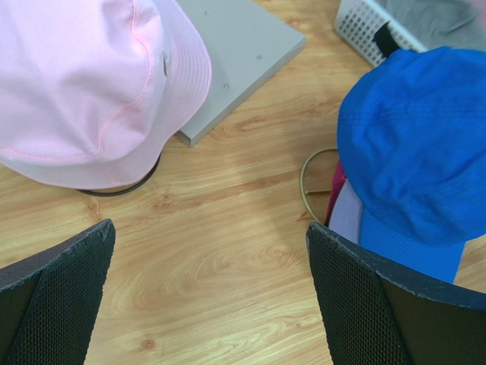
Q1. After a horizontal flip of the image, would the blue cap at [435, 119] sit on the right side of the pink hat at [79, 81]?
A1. no

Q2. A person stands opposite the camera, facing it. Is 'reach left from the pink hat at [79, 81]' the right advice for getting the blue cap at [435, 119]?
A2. yes

